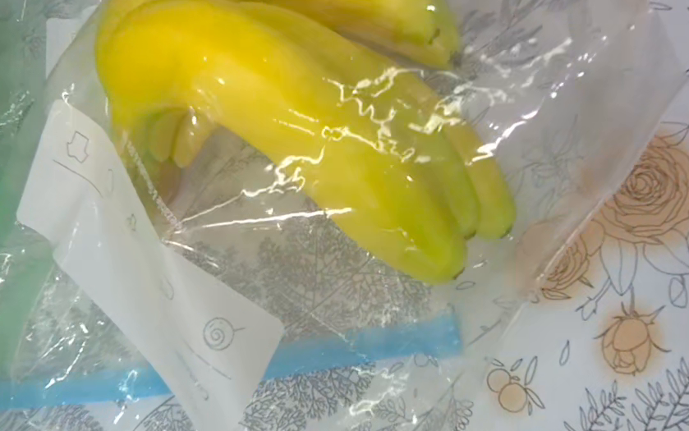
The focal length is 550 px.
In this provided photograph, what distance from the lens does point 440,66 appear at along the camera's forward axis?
8.05 inches

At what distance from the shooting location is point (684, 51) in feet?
0.72

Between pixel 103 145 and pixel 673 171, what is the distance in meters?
0.22

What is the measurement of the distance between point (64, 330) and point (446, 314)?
188 mm

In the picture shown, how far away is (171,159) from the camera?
0.751 ft

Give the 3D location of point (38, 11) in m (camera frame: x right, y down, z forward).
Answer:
(-0.189, -0.117, 0.347)

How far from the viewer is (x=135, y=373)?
9.96 inches

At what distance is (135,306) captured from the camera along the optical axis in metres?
0.19

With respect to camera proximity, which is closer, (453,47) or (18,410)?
(453,47)

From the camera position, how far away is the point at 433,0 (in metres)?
0.20

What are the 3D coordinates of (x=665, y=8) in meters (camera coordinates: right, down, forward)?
(0.132, -0.079, 0.227)

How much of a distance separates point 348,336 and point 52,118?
0.473 feet

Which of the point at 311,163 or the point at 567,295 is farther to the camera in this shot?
the point at 567,295

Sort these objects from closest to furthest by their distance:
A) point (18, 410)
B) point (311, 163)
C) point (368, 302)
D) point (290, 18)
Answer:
point (311, 163)
point (290, 18)
point (368, 302)
point (18, 410)

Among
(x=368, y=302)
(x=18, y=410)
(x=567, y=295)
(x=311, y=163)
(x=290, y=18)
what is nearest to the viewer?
(x=311, y=163)

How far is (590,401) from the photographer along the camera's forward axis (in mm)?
194

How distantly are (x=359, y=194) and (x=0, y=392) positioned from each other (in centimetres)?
22.8

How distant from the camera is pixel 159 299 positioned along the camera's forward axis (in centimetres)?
18.7

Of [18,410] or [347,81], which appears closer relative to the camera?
[347,81]

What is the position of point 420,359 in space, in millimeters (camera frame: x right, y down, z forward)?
(30, 53, 217)

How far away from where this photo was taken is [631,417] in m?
0.19

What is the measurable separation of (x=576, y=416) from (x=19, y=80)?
1.124 ft

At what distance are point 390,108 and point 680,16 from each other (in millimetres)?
142
